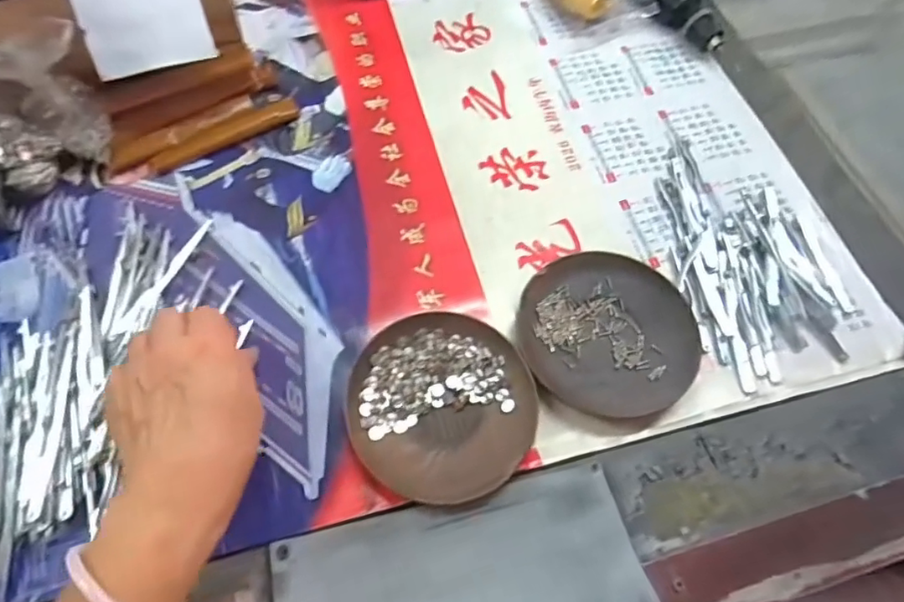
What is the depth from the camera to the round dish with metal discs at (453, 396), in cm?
34.6
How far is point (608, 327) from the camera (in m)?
0.364
